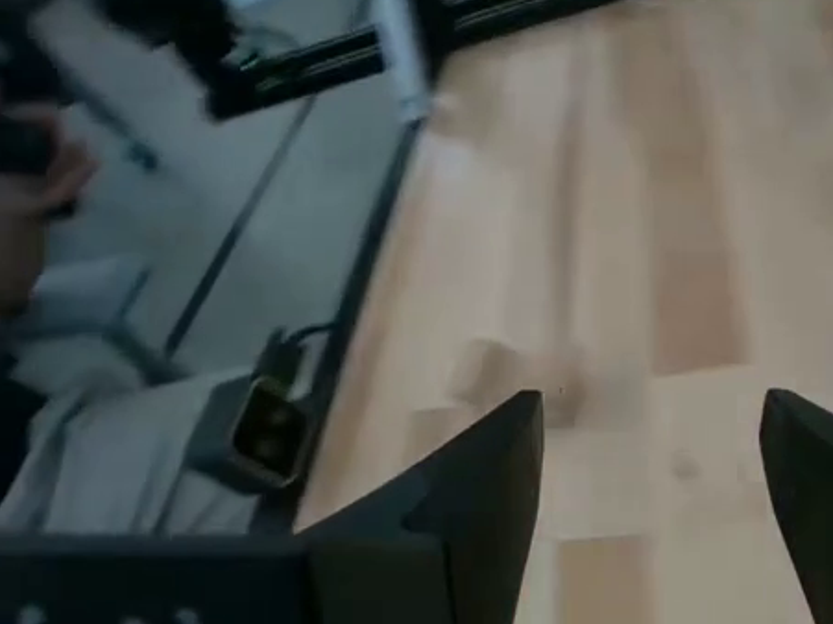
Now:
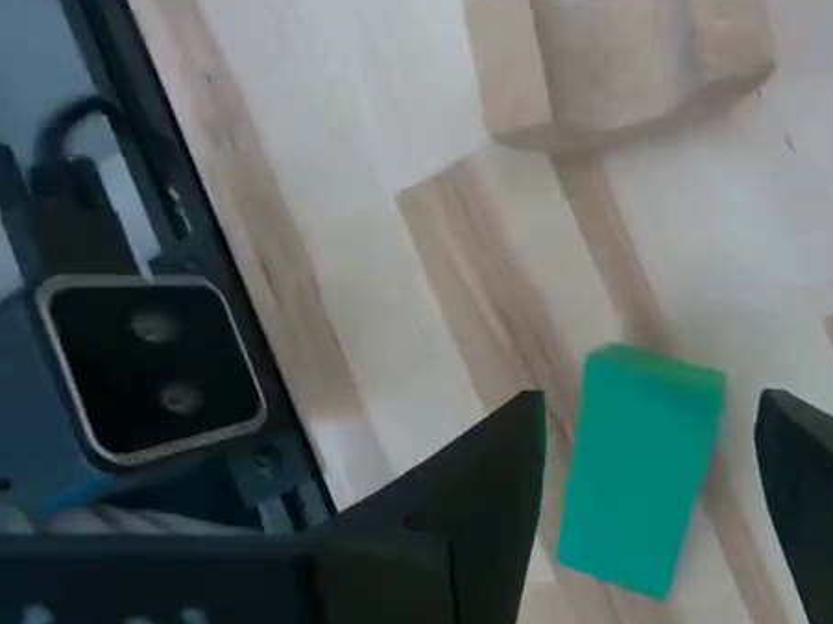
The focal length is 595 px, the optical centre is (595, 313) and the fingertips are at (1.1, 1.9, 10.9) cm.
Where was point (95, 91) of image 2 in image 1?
[330, 323]
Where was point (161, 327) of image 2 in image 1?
[280, 419]
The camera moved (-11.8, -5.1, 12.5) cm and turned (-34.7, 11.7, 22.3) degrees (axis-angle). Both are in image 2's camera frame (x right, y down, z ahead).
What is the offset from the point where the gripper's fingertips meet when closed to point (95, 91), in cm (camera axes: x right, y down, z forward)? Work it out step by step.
In image 1: (330, 323)
Lens distortion: small, but the parallax is too slight for a reliable depth
Depth by eye ≈ 16.3 cm
Right of the camera ≈ -14.0 cm
Down from the camera ≈ -6.2 cm
From the fingertips = (right, down, depth) - fingertips = (-14.0, -6.2, 16.3) - (1.1, 1.9, 10.9) = (-15.1, -8.1, 5.4) cm
Would closing now pinch that exact spot? no
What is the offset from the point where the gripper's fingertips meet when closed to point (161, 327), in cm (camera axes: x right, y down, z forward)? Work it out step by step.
In image 1: (280, 419)
Lens distortion: small
With the camera's turn undone = (280, 419) rotated by (34.7, -11.7, -22.3) degrees = (99, 204)
Shift in y = 204 - 327 = -123 px
Pixels from centre = 204 - 313 = -109 px
Depth = (focal length × move down - pixels from centre × move ahead) / shift = (595 × (-5.1) - (-109) × 12.5) / (-123) = (-3034.5 - (-1362.5)) / (-123) = -1672 / (-123) = 13.6 cm
Right of the camera ≈ -10.1 cm
Down from the camera ≈ 0.3 cm
From the fingertips = (right, down, depth) - fingertips = (-10.1, 0.3, 13.6) - (1.1, 1.9, 10.9) = (-11.2, -1.6, 2.7) cm
Would closing now pinch that exact spot? no
